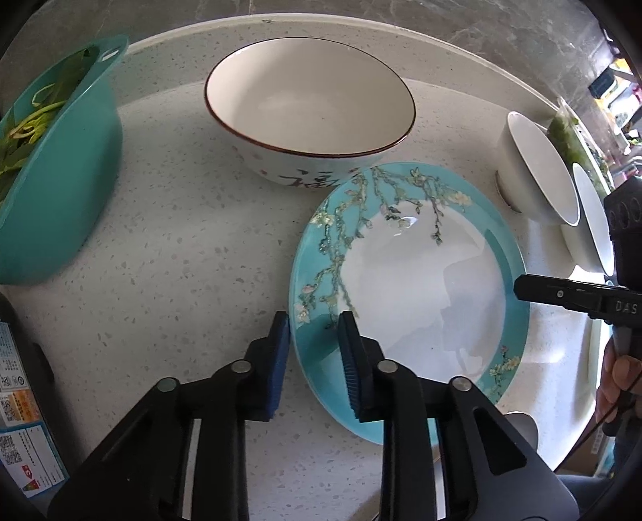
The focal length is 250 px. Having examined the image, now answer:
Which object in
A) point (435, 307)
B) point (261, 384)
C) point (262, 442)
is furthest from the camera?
point (435, 307)

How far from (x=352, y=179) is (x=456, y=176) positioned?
86 millimetres

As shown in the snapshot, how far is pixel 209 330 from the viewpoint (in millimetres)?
131

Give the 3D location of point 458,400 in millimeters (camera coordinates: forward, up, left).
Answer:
(57, -43, -43)

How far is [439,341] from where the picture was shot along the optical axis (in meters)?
0.145

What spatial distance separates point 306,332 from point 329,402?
0.040 meters

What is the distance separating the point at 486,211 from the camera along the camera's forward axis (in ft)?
0.531

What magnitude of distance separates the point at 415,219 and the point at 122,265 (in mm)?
209

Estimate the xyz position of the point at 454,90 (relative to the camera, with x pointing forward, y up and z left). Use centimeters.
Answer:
(20.9, 20.5, -16.6)

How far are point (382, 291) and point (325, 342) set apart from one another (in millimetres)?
49

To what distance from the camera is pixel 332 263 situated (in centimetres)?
13.9

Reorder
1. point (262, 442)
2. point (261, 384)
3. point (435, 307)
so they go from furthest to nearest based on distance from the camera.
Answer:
point (435, 307) > point (262, 442) > point (261, 384)

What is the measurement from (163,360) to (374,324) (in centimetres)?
13.5

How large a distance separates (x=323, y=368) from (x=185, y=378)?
8.6 cm

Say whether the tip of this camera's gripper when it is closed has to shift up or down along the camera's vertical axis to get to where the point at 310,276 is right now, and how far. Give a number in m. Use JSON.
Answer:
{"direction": "up", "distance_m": 0.026}

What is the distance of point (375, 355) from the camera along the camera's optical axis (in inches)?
3.45

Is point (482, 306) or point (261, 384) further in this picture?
point (482, 306)

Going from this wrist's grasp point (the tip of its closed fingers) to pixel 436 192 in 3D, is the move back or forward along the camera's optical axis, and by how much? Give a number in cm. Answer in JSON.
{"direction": "forward", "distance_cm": 2.8}

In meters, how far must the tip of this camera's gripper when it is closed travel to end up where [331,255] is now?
0.039

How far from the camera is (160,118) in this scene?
158mm

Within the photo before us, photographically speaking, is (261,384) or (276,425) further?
(276,425)

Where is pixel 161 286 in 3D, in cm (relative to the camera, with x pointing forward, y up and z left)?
(13.3, -1.7, 10.0)

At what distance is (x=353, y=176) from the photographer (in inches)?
5.45

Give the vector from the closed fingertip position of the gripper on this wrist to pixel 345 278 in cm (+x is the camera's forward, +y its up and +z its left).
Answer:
(1.0, 2.4, -1.6)

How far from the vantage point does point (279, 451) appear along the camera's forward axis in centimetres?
11.7

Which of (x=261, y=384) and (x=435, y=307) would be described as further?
(x=435, y=307)

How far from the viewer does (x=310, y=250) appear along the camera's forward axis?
0.131m
